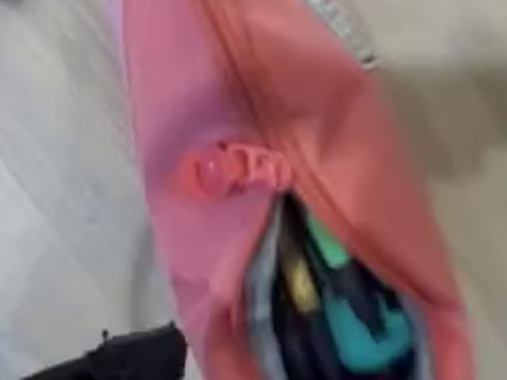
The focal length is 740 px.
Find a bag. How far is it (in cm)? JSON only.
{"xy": [278, 173], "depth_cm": 21.8}
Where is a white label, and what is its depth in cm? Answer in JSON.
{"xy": [330, 13], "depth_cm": 25.5}
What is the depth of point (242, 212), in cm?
22.8
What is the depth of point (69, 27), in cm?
29.2
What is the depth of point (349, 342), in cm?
29.1
